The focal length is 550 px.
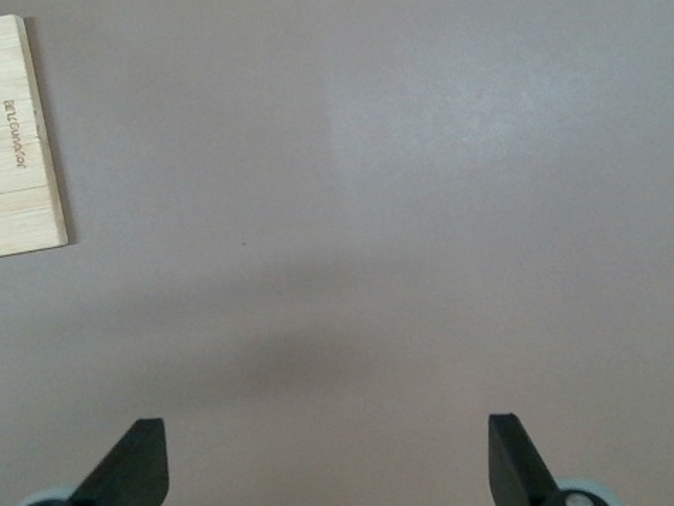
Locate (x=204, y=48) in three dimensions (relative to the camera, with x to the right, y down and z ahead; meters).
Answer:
(-0.134, -0.207, 0.552)

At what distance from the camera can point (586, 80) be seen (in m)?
0.526

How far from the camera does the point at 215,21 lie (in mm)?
548

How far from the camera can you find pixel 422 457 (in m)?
0.590

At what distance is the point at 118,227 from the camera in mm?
582

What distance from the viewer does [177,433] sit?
1.989 ft

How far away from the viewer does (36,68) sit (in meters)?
0.566

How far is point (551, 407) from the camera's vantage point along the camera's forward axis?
0.572 metres

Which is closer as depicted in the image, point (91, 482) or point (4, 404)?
point (91, 482)

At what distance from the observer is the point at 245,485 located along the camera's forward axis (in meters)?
0.609

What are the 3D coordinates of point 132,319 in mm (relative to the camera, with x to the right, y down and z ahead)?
(-215, 70, 594)

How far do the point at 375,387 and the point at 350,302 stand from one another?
0.310 feet

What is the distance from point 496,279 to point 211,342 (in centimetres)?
30.5

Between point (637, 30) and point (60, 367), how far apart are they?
69.3 centimetres

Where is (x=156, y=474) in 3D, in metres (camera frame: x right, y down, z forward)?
(-0.047, 0.058, 0.150)

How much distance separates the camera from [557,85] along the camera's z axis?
529mm

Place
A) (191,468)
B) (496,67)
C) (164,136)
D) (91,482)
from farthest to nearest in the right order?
1. (191,468)
2. (164,136)
3. (496,67)
4. (91,482)

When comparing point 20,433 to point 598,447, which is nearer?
point 598,447

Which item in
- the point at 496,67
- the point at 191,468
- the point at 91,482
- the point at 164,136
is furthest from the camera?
the point at 191,468

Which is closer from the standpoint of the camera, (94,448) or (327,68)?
(327,68)

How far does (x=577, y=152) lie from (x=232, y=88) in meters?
0.355

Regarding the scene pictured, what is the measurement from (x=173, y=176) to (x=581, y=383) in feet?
1.560

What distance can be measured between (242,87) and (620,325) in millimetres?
459
